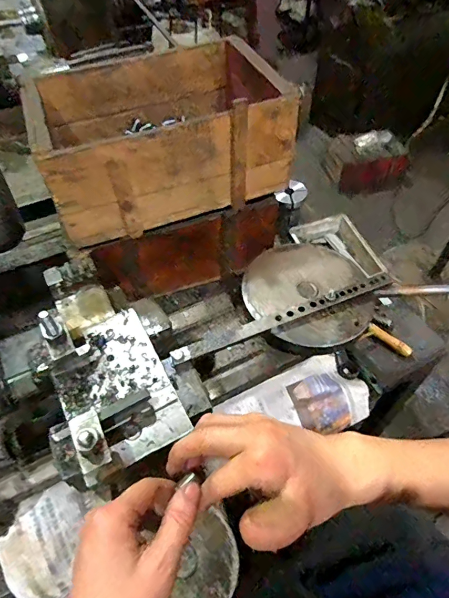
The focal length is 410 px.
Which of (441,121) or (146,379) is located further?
(441,121)

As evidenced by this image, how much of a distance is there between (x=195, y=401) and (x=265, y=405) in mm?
155

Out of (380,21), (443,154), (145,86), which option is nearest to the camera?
(145,86)

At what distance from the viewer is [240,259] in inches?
29.70

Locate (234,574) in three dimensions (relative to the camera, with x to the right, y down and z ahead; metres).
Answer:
(0.009, 0.246, 0.368)

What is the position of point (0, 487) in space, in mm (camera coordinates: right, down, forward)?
(-247, 208, 453)

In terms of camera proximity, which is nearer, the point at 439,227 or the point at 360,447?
the point at 360,447

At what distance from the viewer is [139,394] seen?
426 mm

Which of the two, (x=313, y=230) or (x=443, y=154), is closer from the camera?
(x=313, y=230)

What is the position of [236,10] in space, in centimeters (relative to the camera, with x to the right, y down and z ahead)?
(6.3, -147.0, 209.6)

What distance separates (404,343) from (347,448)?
1.427 ft

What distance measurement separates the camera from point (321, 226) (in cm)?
85.0

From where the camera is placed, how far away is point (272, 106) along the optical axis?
1.812 feet

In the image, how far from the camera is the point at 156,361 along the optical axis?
0.469m

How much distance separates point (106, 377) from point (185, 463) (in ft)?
0.590

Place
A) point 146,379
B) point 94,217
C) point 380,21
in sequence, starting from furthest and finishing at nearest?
point 380,21, point 94,217, point 146,379

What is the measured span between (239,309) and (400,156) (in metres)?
1.961

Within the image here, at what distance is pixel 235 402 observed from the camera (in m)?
0.616

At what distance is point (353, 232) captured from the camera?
0.827 m

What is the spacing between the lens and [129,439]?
41.4cm

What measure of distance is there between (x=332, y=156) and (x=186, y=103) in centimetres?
177.2

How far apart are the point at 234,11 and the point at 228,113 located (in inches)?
78.32

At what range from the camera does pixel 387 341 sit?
2.303ft
